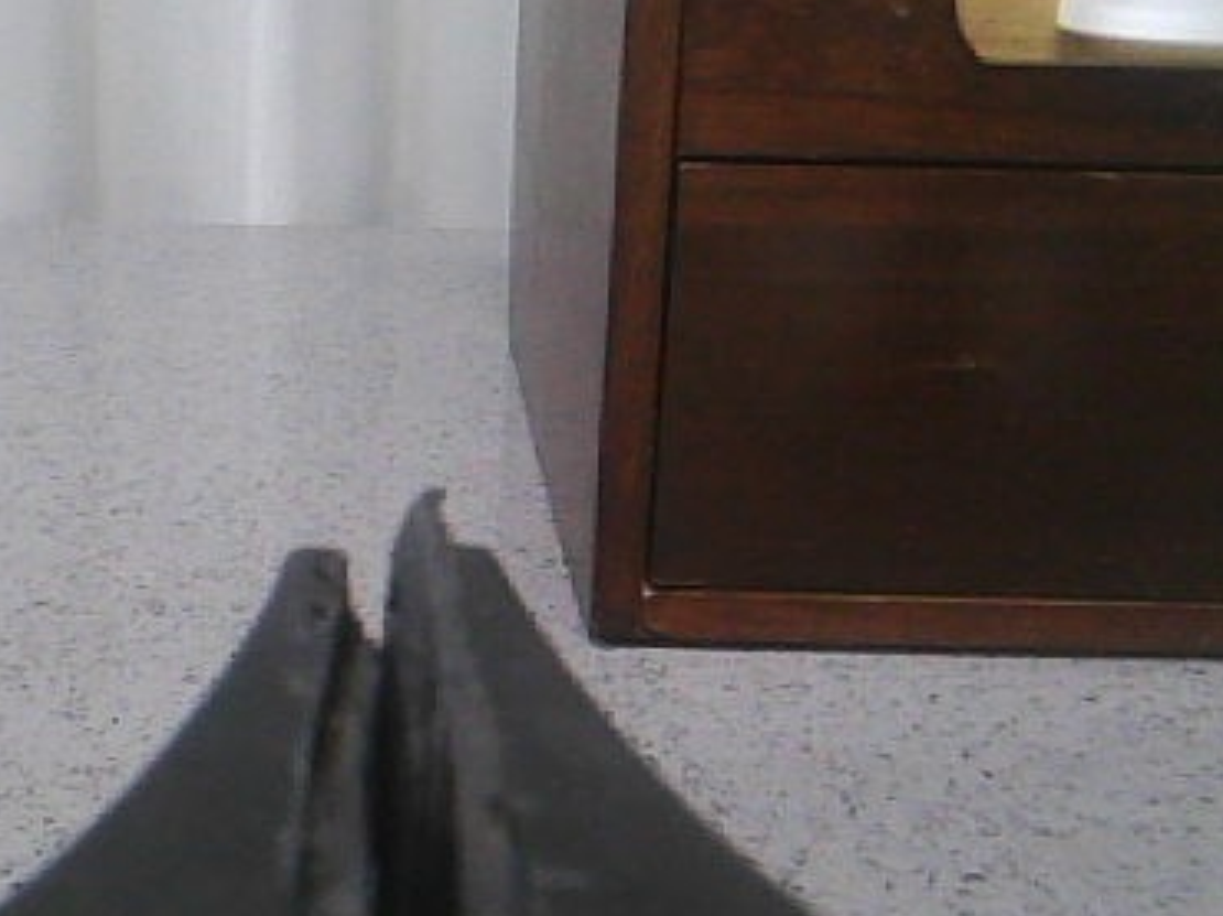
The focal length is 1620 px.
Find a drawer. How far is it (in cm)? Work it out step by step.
Position in the image: (946, 381)
Opposite edges: (1048, 597), (1056, 174)
Span in pixels = sqrt((1056 - 1048)**2 + (597 - 174)**2) = 423 px
Real span ~ 10.0 cm
Distance from the camera = focal length * real span / span in pixels = 1620 * 10.0 / 423 = 38.3 cm
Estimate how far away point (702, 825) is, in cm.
7.5
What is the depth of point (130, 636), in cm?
38.2
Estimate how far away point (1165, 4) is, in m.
0.311
